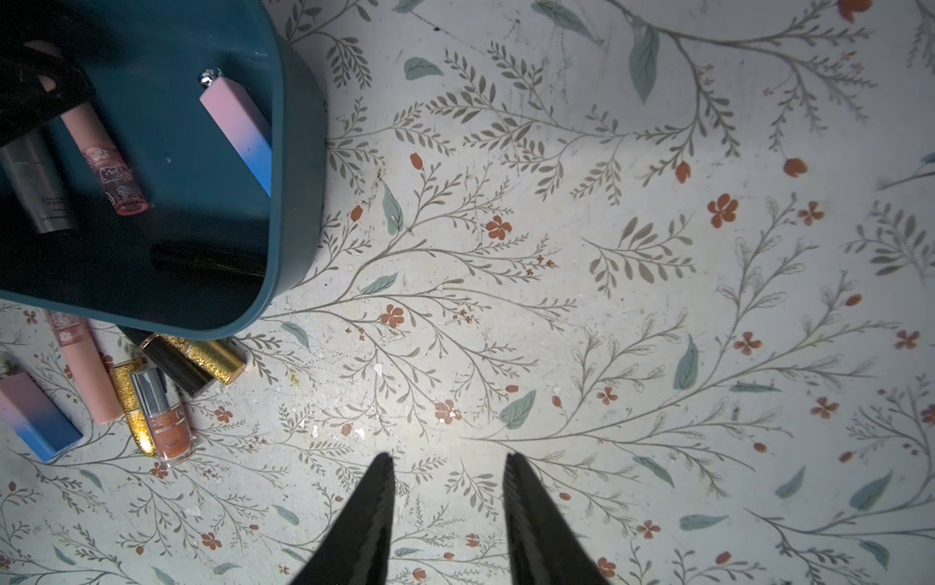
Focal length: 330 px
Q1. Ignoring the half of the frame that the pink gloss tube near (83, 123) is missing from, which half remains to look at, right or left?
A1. left

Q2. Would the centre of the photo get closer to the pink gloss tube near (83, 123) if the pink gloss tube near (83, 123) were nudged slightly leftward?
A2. no

